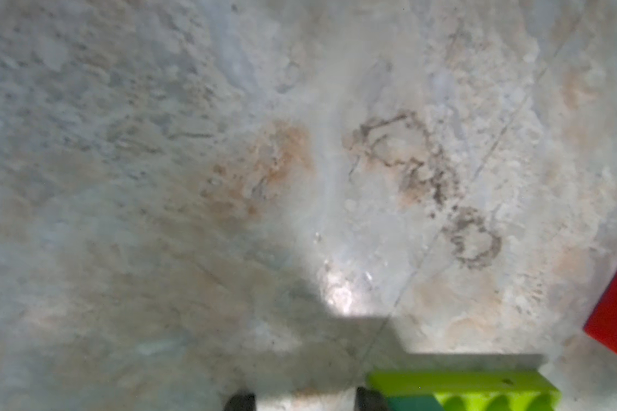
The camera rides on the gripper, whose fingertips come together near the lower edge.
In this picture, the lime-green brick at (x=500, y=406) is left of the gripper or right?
right
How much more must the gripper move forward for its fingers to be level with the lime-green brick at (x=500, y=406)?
0.7 centimetres
